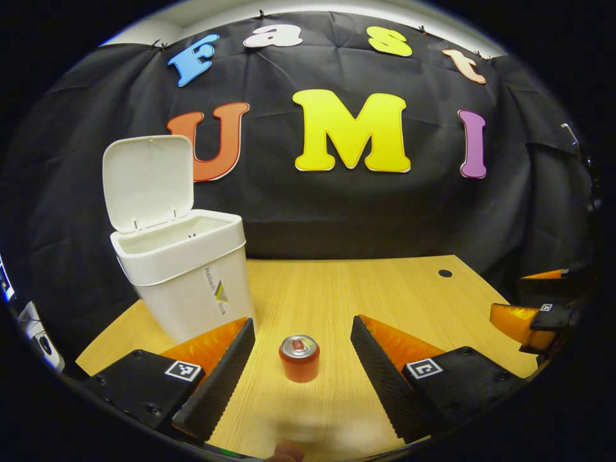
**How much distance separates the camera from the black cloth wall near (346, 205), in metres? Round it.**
~0.57 metres

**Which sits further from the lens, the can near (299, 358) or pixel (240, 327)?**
the can near (299, 358)

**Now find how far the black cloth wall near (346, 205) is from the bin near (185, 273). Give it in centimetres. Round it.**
~46 centimetres

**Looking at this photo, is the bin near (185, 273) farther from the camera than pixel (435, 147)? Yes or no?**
no

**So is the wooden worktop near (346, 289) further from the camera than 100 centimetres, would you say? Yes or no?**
no

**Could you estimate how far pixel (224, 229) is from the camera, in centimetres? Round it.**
~26 centimetres

